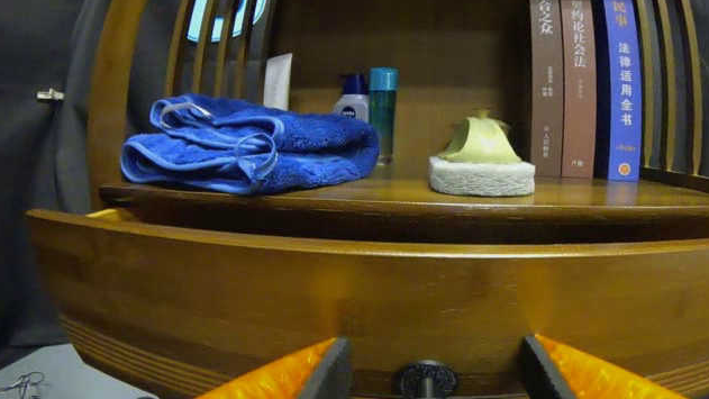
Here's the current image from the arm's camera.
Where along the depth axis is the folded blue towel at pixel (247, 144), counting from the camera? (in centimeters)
24.2 cm.
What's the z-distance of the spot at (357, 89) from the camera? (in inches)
19.4 in.
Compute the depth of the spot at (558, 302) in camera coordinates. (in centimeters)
13.0 cm.
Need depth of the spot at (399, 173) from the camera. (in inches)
14.6 in.
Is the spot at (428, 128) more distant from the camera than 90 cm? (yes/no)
No.
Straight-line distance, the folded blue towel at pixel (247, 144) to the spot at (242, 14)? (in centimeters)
35.7 cm.
